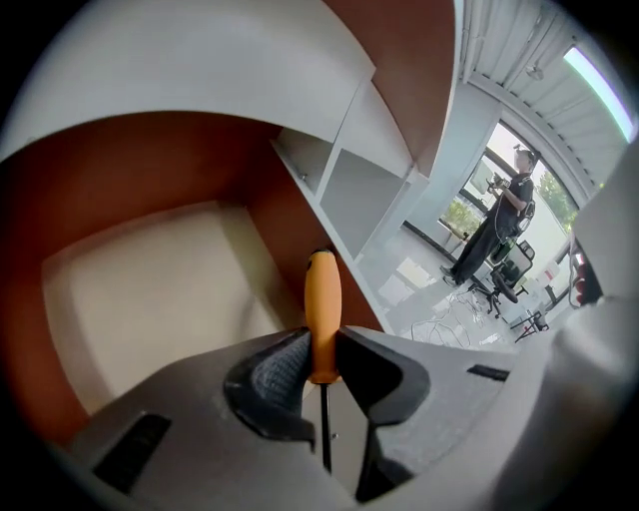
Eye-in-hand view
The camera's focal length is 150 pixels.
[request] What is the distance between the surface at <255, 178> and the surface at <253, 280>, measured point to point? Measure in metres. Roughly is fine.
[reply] Roughly 0.13 m in a straight line.
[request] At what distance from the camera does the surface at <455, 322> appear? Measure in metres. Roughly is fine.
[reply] About 1.04 m.
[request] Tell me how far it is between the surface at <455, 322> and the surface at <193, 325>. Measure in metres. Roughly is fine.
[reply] Best guess: 1.73 m.
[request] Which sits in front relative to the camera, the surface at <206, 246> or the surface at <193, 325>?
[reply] Should be the surface at <193, 325>.
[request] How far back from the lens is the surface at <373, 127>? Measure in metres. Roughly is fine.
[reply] 0.15 m from the camera.
